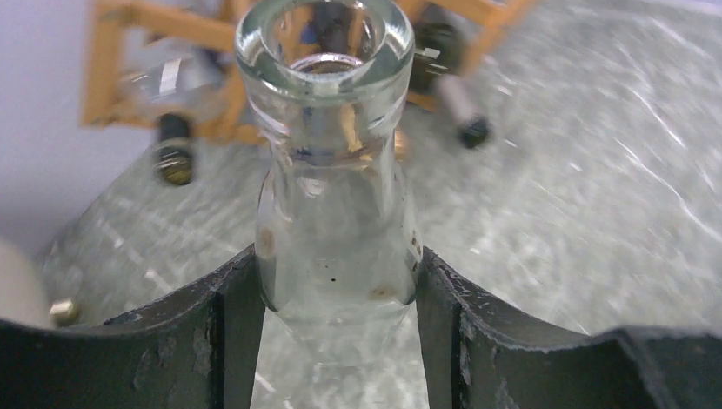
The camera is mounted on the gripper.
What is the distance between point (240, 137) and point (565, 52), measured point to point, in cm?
38.7cm
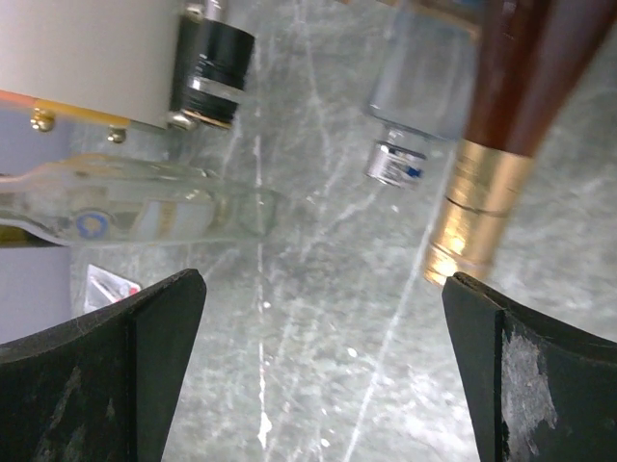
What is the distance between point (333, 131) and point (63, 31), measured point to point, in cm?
24.5cm
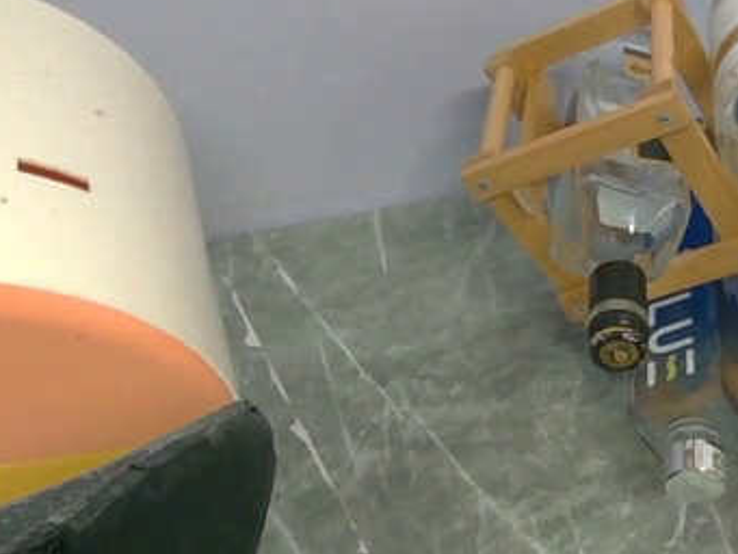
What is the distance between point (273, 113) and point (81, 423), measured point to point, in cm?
33.1cm
